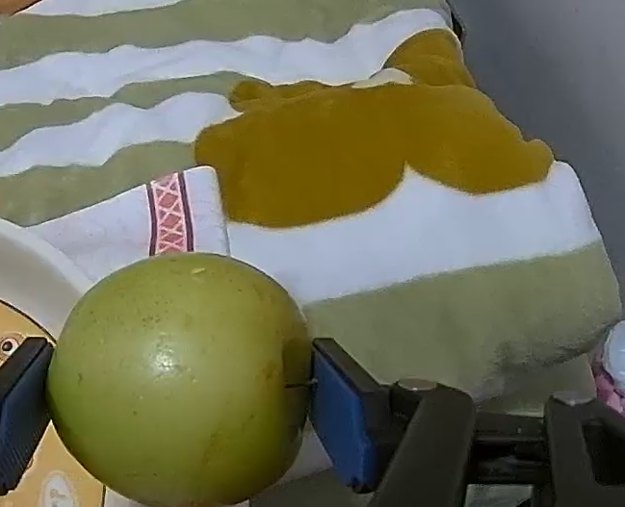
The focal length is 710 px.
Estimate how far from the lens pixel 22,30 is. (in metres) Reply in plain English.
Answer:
The distance from the camera to pixel 22,30 is 0.650 metres.
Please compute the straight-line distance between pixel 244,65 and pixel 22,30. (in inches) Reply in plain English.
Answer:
The real-world distance between pixel 244,65 and pixel 22,30 is approximately 9.4 inches.
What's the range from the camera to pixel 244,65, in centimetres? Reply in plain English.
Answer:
The depth of pixel 244,65 is 60.5 centimetres.
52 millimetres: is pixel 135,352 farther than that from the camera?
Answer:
Yes.
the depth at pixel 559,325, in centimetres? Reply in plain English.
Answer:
The distance between the lens and pixel 559,325 is 40.1 centimetres.
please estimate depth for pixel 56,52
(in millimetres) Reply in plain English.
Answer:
Pixel 56,52 lies at roughly 633 millimetres from the camera.
